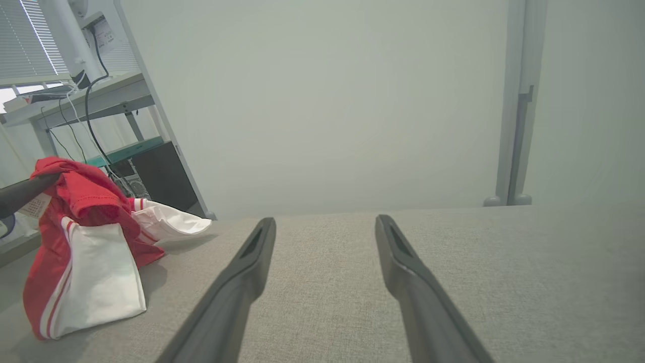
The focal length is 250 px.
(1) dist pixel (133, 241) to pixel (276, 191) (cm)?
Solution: ~48.6 cm
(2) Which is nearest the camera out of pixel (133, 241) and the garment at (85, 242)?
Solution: Looks like the garment at (85, 242).
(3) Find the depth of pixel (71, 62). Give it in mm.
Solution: 903 mm from the camera.
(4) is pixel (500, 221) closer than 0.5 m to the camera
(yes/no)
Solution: yes
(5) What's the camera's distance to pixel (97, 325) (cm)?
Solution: I'd say 30.1 cm.
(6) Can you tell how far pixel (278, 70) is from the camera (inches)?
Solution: It's 25.5 in away.
